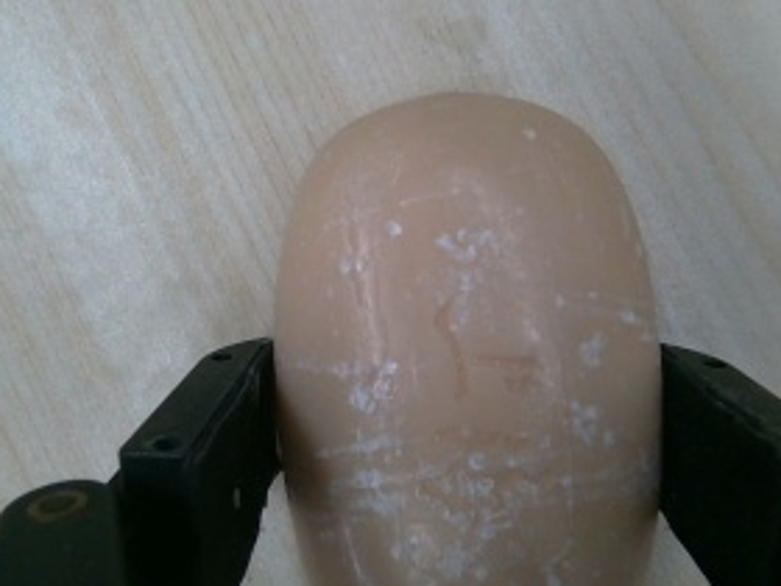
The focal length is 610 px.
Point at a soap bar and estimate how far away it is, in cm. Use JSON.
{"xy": [469, 369], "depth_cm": 7.1}
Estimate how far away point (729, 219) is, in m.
0.111
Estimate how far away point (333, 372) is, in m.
0.075
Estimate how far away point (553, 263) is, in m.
0.073
